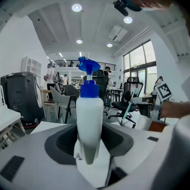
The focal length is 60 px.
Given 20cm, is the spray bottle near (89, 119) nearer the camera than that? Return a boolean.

True

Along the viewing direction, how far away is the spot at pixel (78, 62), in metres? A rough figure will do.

Approx. 5.49m

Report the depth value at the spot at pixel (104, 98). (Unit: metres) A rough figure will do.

Approx. 1.20m

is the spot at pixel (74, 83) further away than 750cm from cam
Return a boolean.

False

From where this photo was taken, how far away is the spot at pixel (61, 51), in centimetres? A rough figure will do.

Approx. 432cm

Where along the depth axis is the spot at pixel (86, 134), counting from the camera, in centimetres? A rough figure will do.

Approx. 8cm

